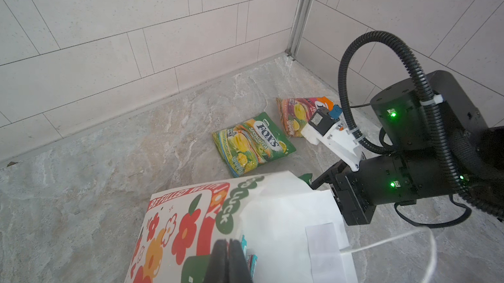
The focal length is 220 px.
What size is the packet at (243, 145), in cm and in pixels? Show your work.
Physical span ≈ 16.3 cm
Endpoints: (221, 156), (279, 130)
Span in pixels = √((279 - 221)² + (156 - 130)²) = 64 px
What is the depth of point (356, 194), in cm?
27.6
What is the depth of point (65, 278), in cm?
37.1
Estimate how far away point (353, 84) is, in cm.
69.2
